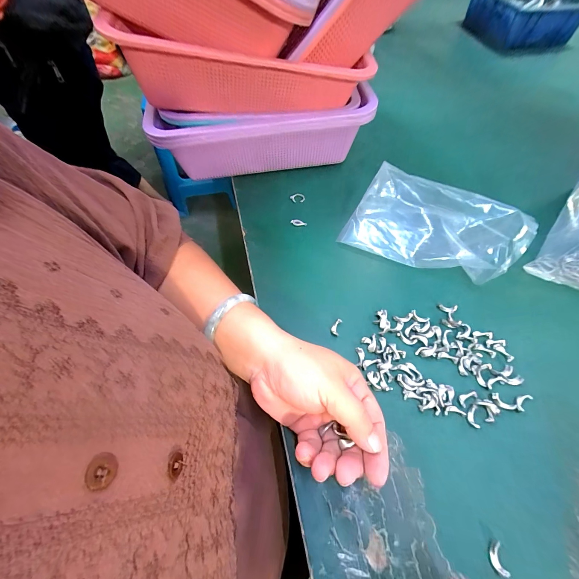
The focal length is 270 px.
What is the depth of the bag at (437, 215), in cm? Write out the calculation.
Endpoints: (361, 200), (522, 256)
Real size ≈ 20.7 cm
Size in pixels = √((522 - 361)² + (256 - 200)²) = 170 px
Distance from the camera = focal length · real size / size in pixels = 270 · 20.7 / 170 = 32.9 cm
